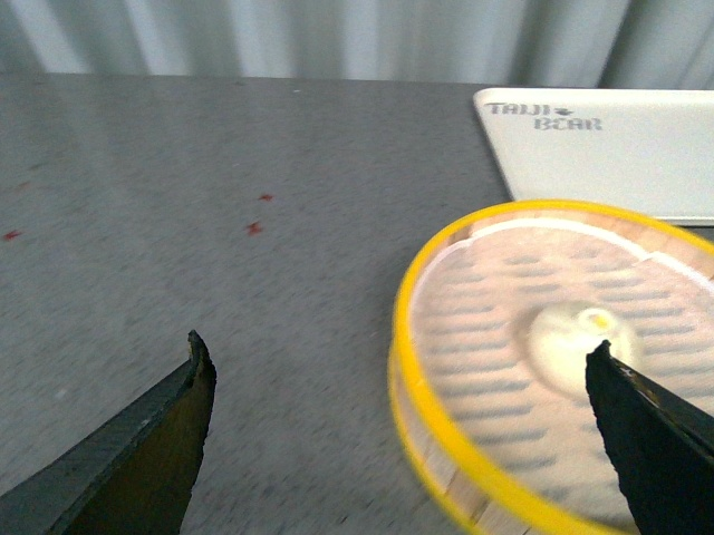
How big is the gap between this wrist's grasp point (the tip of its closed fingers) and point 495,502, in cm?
11.8

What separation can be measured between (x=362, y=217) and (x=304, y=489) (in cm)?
24.0

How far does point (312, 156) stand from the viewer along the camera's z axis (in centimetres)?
48.7

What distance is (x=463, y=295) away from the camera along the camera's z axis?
292 mm

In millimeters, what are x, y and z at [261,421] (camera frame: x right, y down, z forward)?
(-56, 87, 262)

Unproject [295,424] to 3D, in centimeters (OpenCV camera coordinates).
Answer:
(-3.6, 8.9, 26.2)

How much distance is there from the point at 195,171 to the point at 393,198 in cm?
21.0

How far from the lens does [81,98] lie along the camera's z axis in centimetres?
59.5

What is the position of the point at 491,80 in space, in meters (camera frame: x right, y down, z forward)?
(0.193, -0.276, 0.633)

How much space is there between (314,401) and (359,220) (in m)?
0.18

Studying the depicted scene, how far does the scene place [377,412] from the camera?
10.47 inches

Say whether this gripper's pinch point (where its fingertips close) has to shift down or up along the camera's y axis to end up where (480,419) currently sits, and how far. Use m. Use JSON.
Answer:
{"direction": "down", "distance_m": 0.054}

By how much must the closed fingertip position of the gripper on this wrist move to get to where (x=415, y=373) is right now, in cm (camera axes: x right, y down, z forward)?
(1.9, 2.6, 10.7)

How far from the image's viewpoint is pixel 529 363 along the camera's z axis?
0.26 m

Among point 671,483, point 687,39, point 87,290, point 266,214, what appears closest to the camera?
point 671,483

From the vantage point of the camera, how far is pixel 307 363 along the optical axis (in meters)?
0.29

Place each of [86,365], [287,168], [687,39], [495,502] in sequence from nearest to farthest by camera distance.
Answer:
[495,502] → [86,365] → [287,168] → [687,39]

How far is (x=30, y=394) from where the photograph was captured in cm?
27.4

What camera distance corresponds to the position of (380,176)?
1.496ft

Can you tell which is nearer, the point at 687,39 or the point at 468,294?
the point at 468,294

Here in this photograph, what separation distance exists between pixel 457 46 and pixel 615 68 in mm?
232

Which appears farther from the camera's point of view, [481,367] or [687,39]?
[687,39]

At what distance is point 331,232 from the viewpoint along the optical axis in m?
0.39

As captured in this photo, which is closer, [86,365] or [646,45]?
[86,365]

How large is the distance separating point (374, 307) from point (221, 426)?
0.433 feet

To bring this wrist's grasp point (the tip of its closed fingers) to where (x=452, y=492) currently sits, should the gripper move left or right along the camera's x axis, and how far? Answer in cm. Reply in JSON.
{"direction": "right", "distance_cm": 3.7}

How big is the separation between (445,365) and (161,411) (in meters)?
0.20
